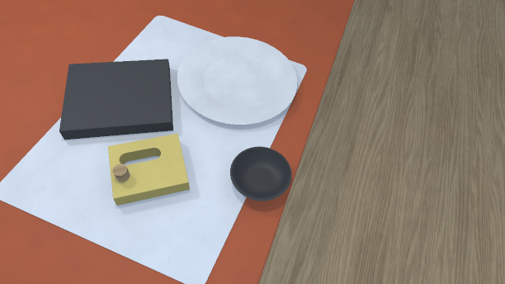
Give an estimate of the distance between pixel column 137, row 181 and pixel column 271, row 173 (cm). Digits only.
22.7
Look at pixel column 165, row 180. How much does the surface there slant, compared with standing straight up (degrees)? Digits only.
90
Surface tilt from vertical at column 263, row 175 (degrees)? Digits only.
90
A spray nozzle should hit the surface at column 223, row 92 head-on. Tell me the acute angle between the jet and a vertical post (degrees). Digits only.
0
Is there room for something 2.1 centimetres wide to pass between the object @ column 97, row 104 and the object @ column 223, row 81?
no
